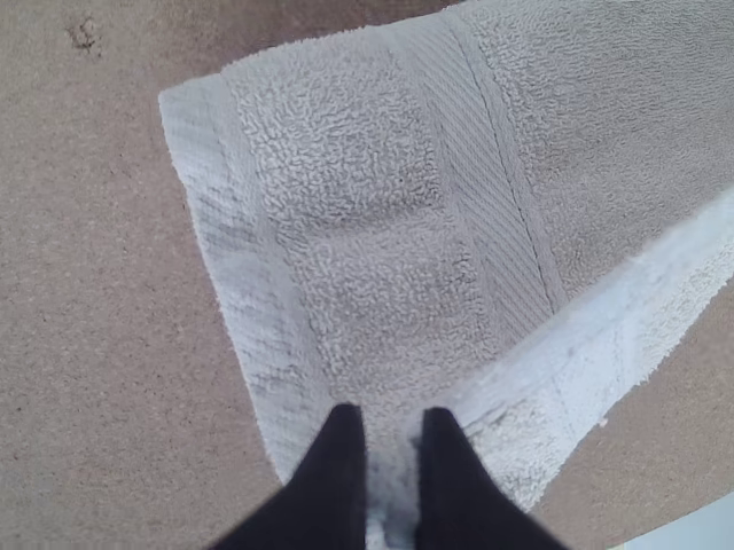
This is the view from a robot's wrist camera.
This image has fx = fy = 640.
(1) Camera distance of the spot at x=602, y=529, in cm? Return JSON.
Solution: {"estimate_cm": 24.3}
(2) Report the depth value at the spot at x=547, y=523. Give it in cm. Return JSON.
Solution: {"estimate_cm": 23.8}
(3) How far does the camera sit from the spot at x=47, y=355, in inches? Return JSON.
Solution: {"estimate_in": 7.7}
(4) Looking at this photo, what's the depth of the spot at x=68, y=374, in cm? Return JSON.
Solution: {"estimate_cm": 19.7}
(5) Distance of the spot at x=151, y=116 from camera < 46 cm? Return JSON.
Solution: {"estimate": true}
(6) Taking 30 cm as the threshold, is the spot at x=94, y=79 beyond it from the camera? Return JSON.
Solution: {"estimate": false}
